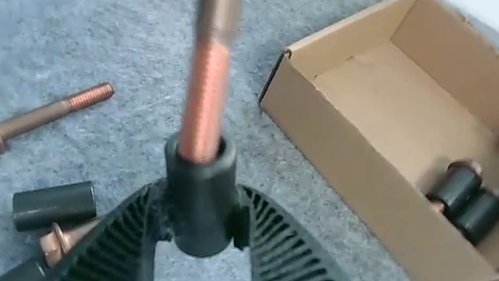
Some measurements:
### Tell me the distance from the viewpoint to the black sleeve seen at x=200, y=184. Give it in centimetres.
9.7 centimetres.

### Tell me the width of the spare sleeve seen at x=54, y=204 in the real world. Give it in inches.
0.6 inches.

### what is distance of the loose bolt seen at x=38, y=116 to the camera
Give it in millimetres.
209 millimetres.

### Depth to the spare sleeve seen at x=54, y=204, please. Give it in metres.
0.181 metres.

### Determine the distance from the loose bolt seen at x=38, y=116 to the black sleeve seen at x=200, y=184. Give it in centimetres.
14.6 centimetres.

